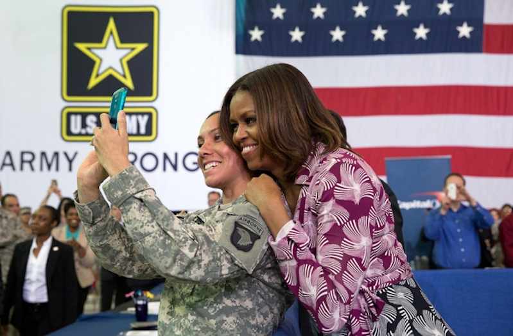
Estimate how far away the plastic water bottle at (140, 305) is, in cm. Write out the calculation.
Endpoints: (139, 289), (143, 322)
Actual size ≈ 15.0 cm
Apparent size = √((143 − 139)² + (322 − 289)²) = 33 px
Focal length ≈ 750 px
Distance from the camera = focal length × actual size ÷ apparent size = 750 × 15.0 ÷ 33 = 340.9 cm
